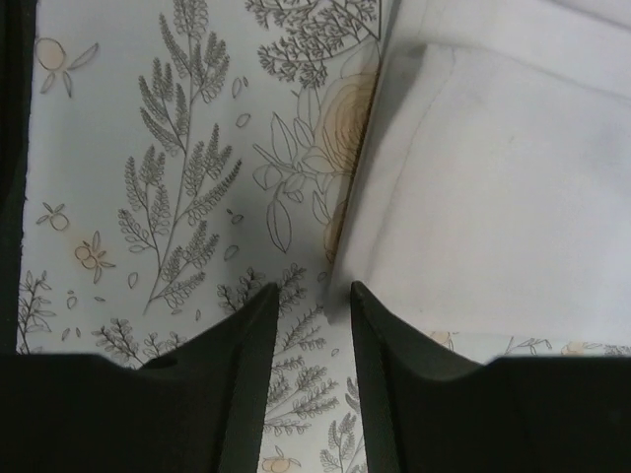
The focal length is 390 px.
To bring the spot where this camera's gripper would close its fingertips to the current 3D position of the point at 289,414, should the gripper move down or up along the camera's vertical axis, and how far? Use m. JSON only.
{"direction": "down", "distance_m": 0.060}

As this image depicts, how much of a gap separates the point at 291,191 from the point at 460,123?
2.59 inches

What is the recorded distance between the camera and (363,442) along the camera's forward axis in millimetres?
191

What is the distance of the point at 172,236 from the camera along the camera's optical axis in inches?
5.44

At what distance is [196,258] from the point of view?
0.143 m

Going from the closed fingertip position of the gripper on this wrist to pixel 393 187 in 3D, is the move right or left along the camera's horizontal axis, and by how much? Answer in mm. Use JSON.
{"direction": "right", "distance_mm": 30}

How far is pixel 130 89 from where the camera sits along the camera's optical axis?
0.120 metres

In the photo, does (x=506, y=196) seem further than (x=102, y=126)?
Yes

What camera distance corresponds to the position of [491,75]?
135 mm

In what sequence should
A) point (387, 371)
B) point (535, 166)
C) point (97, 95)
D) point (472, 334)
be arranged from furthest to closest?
point (472, 334), point (535, 166), point (97, 95), point (387, 371)

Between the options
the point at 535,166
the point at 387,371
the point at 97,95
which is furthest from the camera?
the point at 535,166

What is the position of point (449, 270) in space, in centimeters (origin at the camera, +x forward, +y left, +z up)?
(16.1, -5.5, -1.2)

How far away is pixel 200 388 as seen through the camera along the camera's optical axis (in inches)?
2.14

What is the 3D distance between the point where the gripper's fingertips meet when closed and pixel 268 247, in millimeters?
23

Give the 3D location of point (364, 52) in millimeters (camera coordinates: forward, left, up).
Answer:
(128, -16, 62)

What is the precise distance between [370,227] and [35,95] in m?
0.116

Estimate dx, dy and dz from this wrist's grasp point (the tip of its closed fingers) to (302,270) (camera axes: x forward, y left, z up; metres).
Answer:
(0.003, 0.004, 0.008)

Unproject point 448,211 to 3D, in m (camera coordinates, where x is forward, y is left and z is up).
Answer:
(0.151, -0.052, 0.012)

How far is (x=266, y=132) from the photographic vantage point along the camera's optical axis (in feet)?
0.431

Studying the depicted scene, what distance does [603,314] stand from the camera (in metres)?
0.188

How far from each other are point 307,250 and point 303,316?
0.029 metres

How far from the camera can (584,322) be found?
0.188 meters

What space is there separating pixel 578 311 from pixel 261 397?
0.162m

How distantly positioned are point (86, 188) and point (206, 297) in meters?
0.056

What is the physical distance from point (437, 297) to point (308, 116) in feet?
0.299

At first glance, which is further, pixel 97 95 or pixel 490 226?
pixel 490 226

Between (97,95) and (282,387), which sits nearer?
(97,95)
